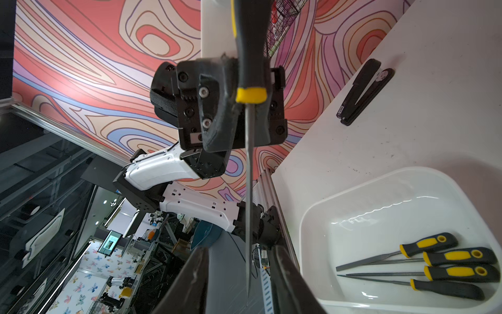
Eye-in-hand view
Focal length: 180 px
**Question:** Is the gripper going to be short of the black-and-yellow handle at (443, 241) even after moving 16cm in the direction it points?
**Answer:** no

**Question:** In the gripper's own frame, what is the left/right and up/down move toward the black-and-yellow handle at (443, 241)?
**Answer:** right by 26.3cm, then down by 10.8cm

